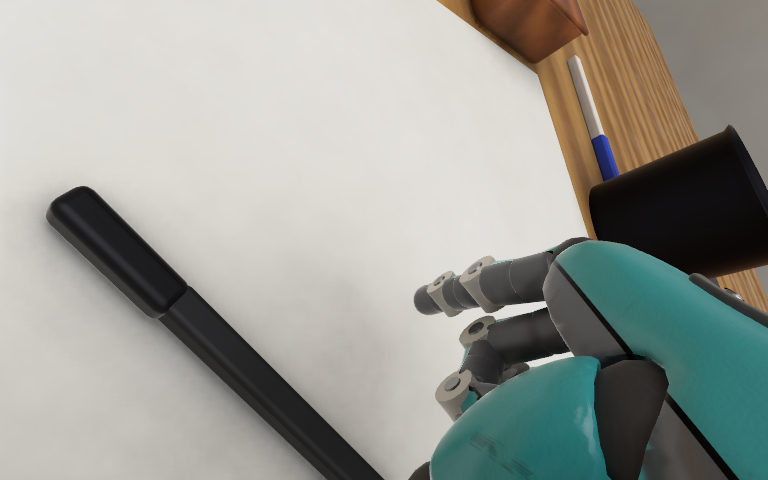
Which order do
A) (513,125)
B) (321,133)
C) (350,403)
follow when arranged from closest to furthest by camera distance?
(350,403) → (321,133) → (513,125)

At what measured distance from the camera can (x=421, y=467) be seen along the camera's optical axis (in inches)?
2.69

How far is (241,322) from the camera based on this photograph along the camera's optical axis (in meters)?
0.128

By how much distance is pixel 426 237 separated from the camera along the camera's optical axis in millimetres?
200

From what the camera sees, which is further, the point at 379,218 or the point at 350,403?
the point at 379,218

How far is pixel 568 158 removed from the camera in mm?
372

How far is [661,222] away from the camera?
0.324 m

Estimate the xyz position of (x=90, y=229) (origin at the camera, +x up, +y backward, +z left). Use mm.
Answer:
(2, -100, 65)

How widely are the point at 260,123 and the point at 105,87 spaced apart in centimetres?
4.7

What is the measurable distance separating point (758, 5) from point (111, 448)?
82.89 inches

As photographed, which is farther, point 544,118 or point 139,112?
point 544,118

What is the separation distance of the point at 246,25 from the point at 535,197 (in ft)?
0.659

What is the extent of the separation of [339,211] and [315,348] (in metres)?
0.052

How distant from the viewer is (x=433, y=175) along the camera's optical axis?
0.221 meters

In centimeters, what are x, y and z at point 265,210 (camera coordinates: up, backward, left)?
(0.9, -14.7, 3.8)

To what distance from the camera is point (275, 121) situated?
0.534 feet

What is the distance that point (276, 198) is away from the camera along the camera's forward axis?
5.96 inches

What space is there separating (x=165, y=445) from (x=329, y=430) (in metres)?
0.041

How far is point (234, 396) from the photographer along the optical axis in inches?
4.71

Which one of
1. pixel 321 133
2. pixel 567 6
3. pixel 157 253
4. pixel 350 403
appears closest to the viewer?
pixel 157 253

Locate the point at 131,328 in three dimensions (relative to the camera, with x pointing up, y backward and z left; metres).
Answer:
(-0.021, -0.109, 0.060)

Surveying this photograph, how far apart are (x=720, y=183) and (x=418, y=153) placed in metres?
0.221

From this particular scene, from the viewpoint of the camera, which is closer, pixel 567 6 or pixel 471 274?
pixel 471 274
